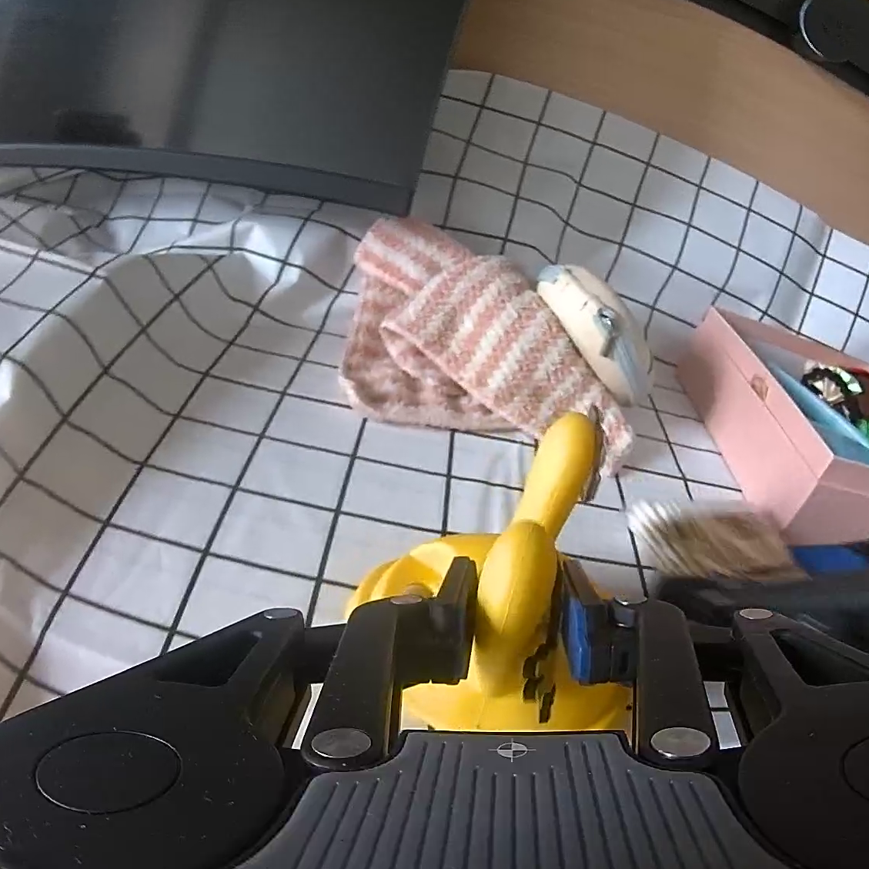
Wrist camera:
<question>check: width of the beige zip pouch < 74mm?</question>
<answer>Yes.</answer>
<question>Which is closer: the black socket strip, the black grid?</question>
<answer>The black grid is in front.</answer>
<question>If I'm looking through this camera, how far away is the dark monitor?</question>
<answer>That's 245mm.</answer>
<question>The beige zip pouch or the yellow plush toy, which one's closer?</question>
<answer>The yellow plush toy is nearer.</answer>
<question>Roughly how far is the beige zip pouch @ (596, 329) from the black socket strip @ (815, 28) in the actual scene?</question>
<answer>approx 333mm</answer>
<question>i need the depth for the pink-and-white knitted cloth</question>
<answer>About 321mm.</answer>
